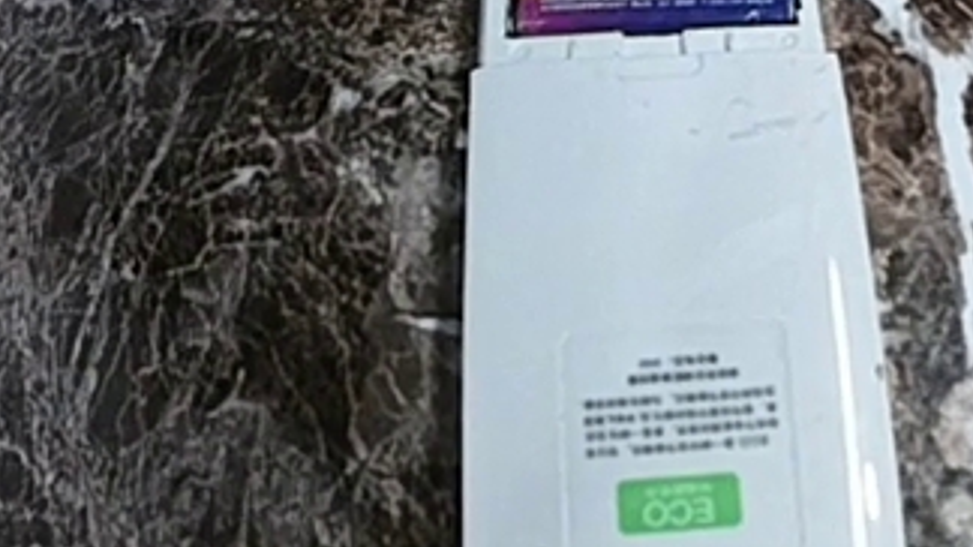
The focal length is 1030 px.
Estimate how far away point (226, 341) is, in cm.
15.0
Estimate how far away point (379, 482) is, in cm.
14.2
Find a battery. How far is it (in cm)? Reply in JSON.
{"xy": [542, 16], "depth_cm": 15.3}
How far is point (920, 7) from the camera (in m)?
0.17
